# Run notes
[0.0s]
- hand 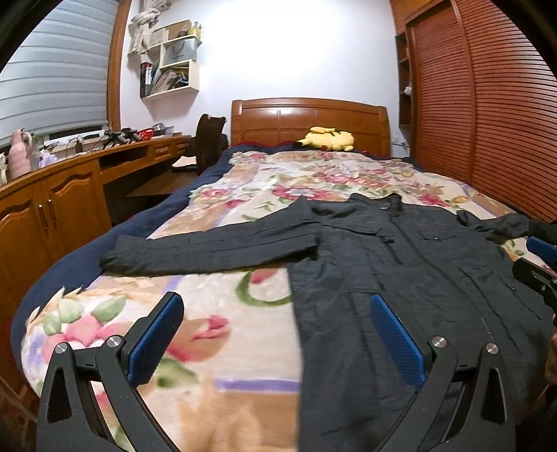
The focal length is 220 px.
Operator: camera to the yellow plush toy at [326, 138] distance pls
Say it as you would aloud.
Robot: one hundred sixty-one centimetres
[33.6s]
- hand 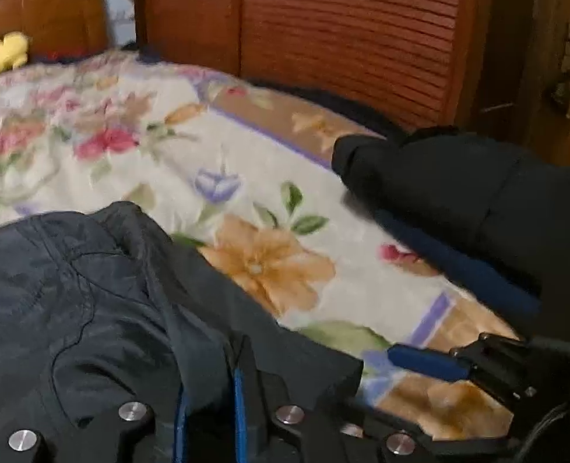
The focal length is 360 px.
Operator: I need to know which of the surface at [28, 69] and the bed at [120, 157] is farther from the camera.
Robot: the surface at [28, 69]
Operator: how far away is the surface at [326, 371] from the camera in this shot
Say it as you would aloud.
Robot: twenty-two centimetres
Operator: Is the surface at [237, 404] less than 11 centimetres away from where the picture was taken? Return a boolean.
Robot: true
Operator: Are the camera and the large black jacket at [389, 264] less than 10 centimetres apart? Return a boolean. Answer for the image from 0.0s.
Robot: false
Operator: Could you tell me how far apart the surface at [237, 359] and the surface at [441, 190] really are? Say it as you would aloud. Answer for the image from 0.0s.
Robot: ninety-eight centimetres
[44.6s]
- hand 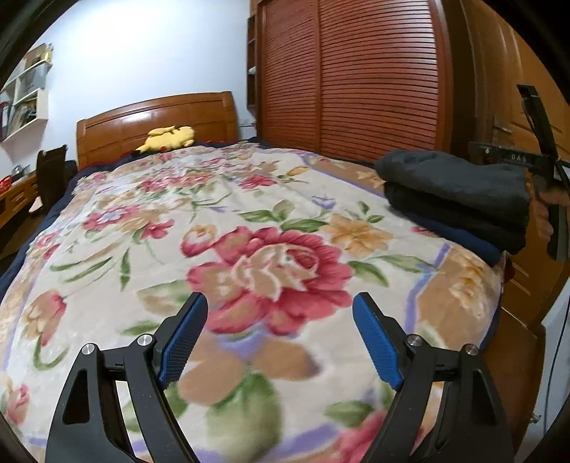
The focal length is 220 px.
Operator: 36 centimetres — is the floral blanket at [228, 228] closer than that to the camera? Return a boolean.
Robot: false
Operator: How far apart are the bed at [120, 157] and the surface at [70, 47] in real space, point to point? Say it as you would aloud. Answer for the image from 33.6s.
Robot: one hundred thirty-four centimetres
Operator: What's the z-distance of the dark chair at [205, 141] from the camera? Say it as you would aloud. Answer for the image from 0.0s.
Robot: one hundred twenty-one centimetres
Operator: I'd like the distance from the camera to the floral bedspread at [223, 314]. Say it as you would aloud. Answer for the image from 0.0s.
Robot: twenty-five centimetres
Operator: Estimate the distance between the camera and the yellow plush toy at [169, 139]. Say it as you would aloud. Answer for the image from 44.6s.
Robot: one hundred thirty-three centimetres
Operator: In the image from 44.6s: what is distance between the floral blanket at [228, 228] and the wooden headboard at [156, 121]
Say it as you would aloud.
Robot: one hundred fifty-five centimetres
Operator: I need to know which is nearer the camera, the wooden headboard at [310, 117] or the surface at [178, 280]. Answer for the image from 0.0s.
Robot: the surface at [178, 280]
